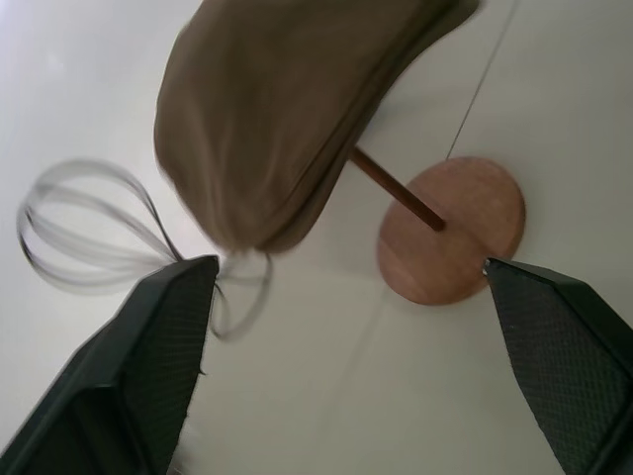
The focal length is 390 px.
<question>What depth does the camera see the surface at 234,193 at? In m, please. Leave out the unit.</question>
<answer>0.215</answer>
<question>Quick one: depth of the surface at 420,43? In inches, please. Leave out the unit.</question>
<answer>6.6</answer>
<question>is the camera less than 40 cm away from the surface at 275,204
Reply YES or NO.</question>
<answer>YES</answer>
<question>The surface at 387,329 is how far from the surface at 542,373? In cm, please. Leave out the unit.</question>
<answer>29.0</answer>
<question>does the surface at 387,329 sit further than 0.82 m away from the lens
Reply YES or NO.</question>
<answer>NO</answer>
